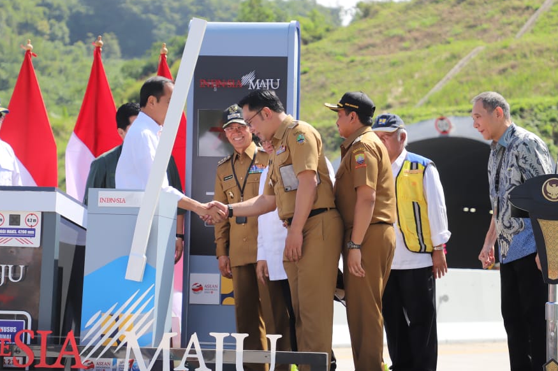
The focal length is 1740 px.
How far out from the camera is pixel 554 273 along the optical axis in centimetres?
982

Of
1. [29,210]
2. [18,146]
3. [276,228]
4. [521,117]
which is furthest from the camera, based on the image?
[521,117]

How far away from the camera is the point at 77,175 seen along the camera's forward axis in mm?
19709

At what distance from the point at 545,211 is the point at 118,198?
241 cm

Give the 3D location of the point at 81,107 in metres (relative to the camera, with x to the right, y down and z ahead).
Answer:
(-2.34, -0.93, 20.69)

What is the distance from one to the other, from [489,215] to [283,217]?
33.9m

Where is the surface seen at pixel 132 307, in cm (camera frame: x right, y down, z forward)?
(-81, 68, 962)

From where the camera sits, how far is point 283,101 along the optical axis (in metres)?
14.6

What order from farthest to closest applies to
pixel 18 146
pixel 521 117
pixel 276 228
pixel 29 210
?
pixel 521 117 → pixel 18 146 → pixel 276 228 → pixel 29 210

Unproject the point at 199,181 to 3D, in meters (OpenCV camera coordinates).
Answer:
(-0.68, -0.03, 14.81)

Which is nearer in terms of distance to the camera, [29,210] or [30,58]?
[29,210]

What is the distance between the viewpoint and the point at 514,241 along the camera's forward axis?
12028 millimetres

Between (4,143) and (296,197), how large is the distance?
4.33 meters

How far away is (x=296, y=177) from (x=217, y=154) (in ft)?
13.2

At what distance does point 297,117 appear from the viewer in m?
14.2

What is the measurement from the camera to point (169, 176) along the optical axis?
1322cm

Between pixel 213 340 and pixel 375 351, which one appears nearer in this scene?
pixel 375 351

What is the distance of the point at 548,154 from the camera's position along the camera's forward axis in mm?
12151

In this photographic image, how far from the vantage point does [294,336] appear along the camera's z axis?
12253 millimetres

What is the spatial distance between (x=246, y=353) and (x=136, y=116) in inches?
277

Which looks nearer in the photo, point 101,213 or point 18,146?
point 101,213

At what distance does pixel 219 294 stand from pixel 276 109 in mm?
3723

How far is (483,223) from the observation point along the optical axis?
45.1 meters
